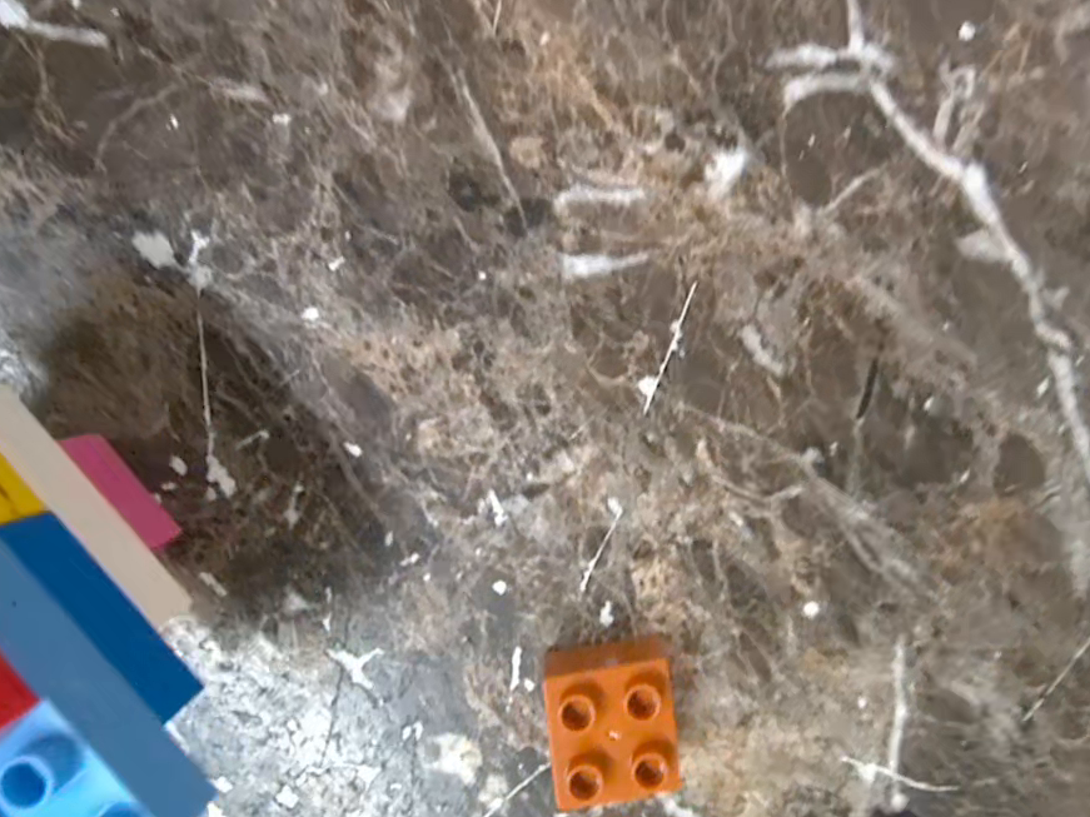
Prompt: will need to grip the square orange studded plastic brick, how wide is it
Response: About 1.2 inches across.

